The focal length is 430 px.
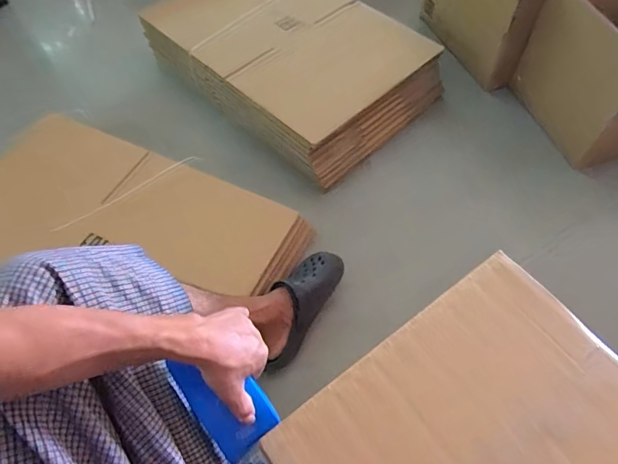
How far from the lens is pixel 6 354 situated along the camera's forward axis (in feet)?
1.141

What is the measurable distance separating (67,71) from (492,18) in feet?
4.044

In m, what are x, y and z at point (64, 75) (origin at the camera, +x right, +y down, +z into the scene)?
(-0.716, -0.459, 1.301)

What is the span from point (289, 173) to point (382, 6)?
0.744m

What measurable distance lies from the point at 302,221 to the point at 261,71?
41.9 centimetres

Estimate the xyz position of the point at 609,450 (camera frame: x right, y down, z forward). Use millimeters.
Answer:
(326, 237, 447)

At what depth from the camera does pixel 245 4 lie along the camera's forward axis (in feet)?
3.646

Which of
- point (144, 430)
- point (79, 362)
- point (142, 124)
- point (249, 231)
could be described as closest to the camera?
point (79, 362)

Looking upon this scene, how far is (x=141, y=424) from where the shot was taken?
0.466 metres

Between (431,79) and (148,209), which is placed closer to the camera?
(148,209)

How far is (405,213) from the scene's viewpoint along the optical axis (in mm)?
926

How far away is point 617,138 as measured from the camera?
99.3cm

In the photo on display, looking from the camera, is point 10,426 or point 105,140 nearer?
point 10,426

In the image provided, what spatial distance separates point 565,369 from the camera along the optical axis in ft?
1.611

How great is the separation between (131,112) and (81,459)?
1061 mm

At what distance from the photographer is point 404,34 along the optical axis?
3.890 ft

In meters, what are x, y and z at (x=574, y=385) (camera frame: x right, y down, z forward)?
(0.309, 0.179, 0.483)

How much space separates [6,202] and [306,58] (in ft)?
3.061

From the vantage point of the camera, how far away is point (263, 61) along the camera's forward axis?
1.062 metres

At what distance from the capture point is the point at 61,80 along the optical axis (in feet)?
4.243

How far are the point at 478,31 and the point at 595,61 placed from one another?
34.7cm

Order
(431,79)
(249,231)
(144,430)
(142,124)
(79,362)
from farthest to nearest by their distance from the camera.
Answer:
1. (142,124)
2. (431,79)
3. (249,231)
4. (144,430)
5. (79,362)
